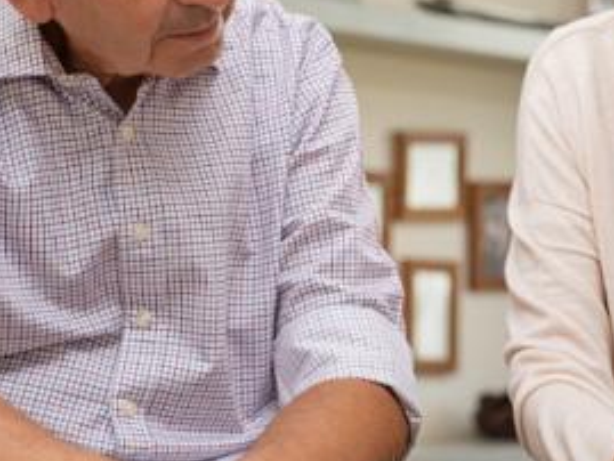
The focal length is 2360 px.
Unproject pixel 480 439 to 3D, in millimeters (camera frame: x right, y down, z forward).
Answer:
(374, 451, 5094)

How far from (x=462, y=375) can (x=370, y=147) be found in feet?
1.93

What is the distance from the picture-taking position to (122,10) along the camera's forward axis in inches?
83.4

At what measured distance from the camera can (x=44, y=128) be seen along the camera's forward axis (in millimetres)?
2170

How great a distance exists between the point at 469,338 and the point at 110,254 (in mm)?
3049

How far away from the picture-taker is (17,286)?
2150 millimetres

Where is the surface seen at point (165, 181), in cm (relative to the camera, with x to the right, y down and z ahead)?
(-13, -5, 218)

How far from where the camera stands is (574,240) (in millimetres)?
2134

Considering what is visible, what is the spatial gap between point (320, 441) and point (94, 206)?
1.03 ft

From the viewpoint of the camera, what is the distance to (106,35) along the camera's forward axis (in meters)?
2.14

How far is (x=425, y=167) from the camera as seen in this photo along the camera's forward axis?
5.04m

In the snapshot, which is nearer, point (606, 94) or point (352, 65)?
point (606, 94)

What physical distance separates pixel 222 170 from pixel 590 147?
0.34 meters

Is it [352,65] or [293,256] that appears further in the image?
[352,65]

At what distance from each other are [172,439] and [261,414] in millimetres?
107

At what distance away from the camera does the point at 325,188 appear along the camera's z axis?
223 centimetres

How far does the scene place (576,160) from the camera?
2154 millimetres

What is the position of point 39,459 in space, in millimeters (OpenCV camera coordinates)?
(-210, 181, 1898)

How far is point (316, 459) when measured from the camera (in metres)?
2.02

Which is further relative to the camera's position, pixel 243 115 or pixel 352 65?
pixel 352 65

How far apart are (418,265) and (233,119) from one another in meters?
2.84
